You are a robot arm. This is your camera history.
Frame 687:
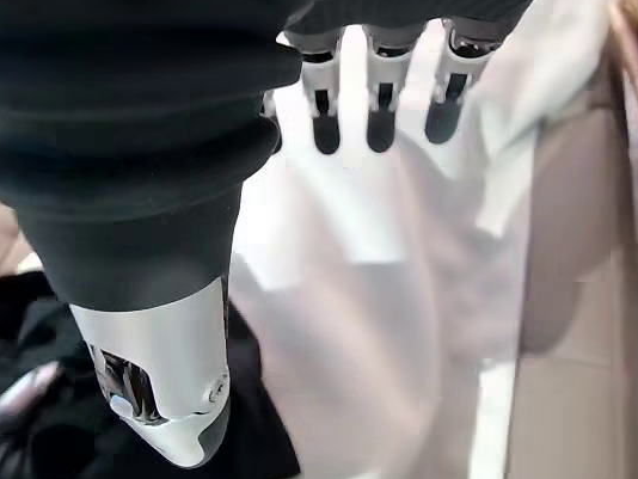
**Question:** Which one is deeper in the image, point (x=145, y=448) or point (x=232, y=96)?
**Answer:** Point (x=145, y=448) is deeper.

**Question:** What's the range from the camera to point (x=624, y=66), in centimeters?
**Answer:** I'd estimate 32.9 cm.

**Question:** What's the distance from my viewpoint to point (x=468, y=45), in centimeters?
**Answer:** 11.3 cm from the camera.

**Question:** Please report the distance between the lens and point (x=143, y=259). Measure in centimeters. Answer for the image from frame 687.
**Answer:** About 6.6 cm.

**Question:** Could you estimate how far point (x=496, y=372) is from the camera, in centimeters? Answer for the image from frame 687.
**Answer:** Close to 27.0 cm.

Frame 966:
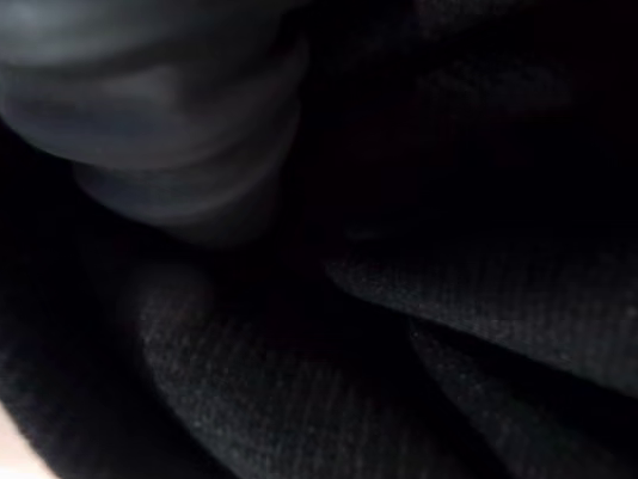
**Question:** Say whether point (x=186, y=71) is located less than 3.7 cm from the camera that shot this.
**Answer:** No

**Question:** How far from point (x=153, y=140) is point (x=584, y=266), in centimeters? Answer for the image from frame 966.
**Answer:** I get 7.1 cm.

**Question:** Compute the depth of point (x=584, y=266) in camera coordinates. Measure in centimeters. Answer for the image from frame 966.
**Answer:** Somewhere near 5.7 cm.

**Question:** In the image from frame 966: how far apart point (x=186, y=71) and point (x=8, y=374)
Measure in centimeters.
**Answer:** It comes to 5.9 cm.

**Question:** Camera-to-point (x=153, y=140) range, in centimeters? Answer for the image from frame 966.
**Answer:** It's about 6.1 cm away.

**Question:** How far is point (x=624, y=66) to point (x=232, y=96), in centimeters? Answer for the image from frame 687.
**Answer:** About 41.6 cm, straight-line.

